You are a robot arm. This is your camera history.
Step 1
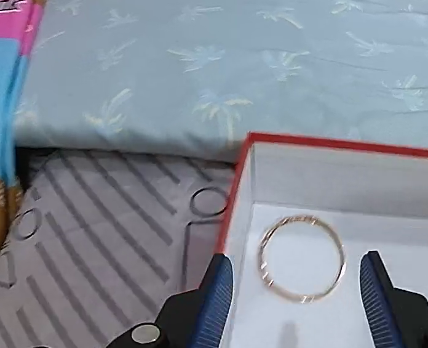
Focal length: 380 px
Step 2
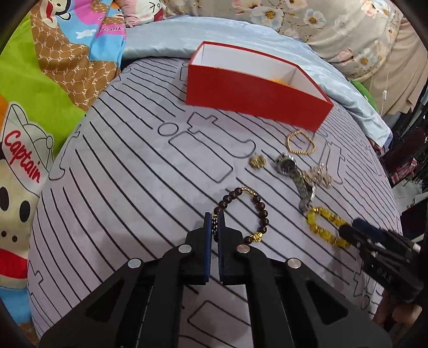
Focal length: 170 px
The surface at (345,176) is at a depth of 0.207 metres.
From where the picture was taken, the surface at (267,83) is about 0.185 metres away.
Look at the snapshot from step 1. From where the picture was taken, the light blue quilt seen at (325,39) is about 0.338 metres away.
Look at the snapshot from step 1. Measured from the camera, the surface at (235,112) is 0.274 metres away.
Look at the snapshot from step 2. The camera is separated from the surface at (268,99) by 0.206 metres.
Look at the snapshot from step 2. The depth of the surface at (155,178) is 0.157 metres.
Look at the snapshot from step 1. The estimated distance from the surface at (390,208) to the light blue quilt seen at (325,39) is 0.185 metres.
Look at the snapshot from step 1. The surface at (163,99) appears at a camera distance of 0.288 metres.
